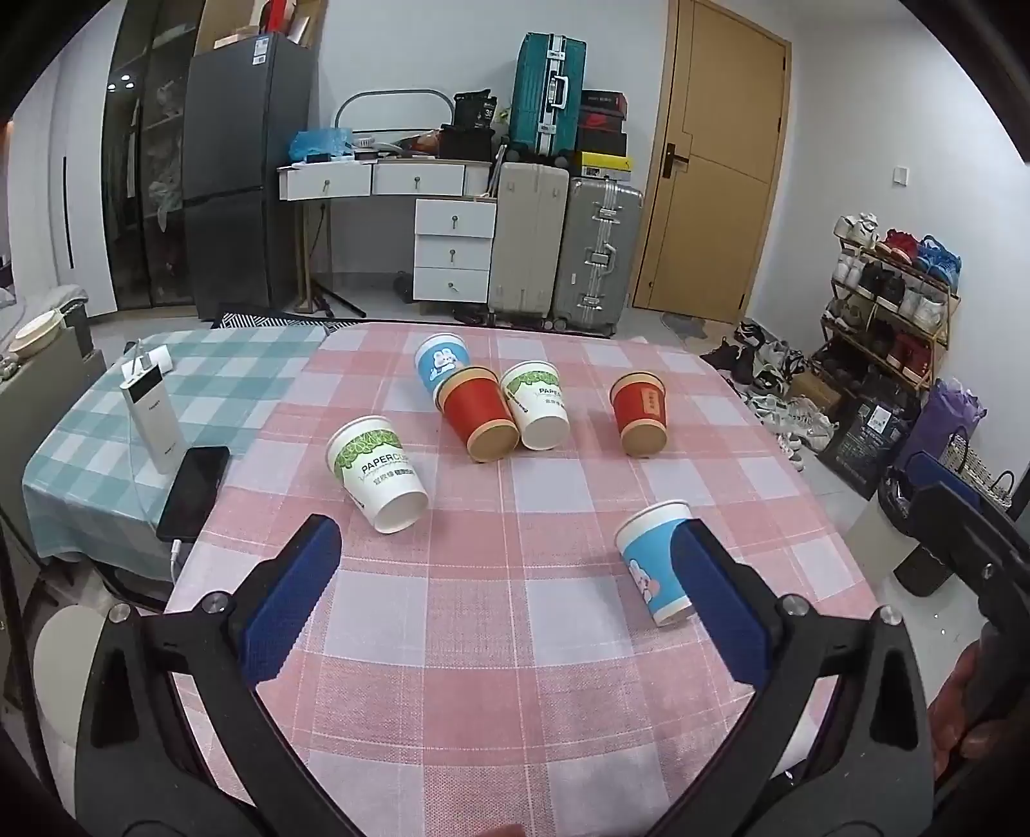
Give an estimate of the distance between the white cup @ (366, 457) and the blue paper cup @ (441, 355). Measure in inches. Tell me briefly.
Answer:
The distance is about 7.6 inches.
Please estimate the real-world length of the white cup @ (366, 457), taking its longest visible dimension. Measure in inches. Tell me briefly.
Answer:
Approximately 4.1 inches.
distance from camera to the white cup @ (366, 457) in inches? Tell me briefly.
Answer:
Roughly 12.2 inches from the viewpoint.
